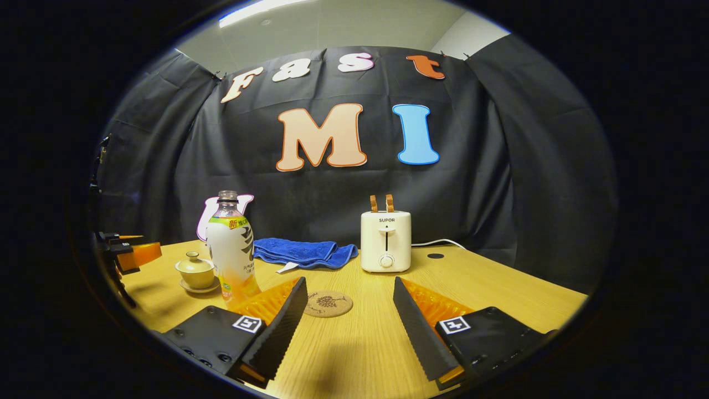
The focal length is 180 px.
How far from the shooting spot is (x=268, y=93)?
0.67 meters

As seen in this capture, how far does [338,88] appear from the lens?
66.1cm

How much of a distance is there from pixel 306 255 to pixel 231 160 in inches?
24.50

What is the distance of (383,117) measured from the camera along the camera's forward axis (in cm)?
64.7

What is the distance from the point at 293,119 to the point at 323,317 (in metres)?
0.79

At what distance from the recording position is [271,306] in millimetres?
87

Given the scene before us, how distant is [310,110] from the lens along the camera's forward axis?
0.67 metres

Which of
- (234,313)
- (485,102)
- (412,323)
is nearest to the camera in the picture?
(234,313)

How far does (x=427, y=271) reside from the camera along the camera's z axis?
1.358 ft

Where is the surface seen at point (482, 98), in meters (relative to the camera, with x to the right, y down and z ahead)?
(0.635, -0.598, 0.554)

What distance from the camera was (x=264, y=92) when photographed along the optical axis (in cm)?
66.4

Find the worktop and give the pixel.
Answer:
(498, 282)

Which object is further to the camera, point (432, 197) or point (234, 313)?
point (432, 197)

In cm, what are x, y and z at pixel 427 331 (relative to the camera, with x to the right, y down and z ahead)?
(3.7, 7.3, 6.3)

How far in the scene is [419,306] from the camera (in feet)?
0.31

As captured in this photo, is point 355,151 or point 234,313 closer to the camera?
point 234,313

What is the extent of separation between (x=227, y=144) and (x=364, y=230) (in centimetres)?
82.3

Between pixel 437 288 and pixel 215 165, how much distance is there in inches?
41.13
